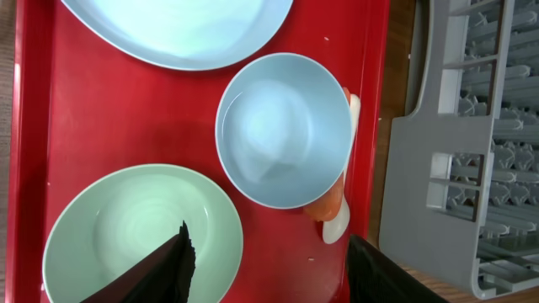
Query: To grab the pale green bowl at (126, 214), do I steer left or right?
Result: Left.
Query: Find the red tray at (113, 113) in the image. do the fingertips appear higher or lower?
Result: Lower.
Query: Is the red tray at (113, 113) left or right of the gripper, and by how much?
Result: Left 11.7 centimetres.
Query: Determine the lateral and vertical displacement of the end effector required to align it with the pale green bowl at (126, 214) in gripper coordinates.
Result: Left 11.0 centimetres; down 6.3 centimetres.
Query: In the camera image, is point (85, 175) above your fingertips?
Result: Yes.
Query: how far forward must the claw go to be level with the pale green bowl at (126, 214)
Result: 9.7 centimetres.
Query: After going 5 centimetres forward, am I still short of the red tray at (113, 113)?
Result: Yes.
